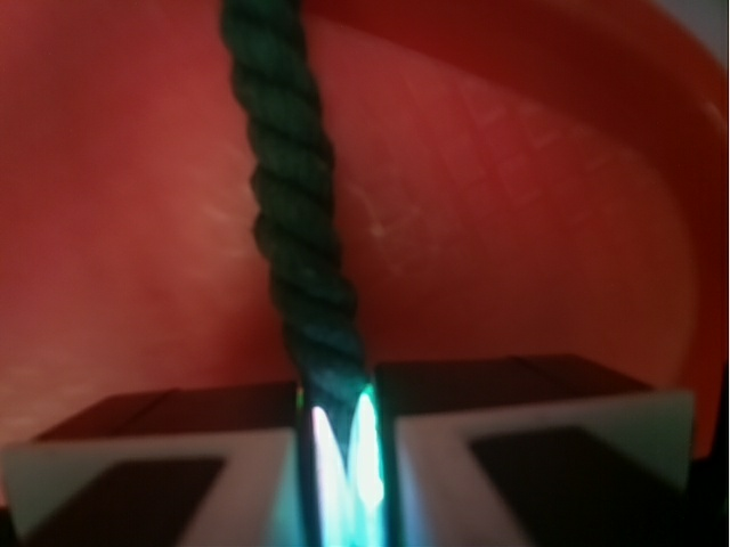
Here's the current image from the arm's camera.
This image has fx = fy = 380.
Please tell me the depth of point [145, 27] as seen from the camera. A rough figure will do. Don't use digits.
sixty-seven millimetres
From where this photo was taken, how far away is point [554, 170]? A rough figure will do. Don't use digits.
seventy-eight millimetres
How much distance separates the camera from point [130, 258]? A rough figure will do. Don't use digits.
seventy-two millimetres
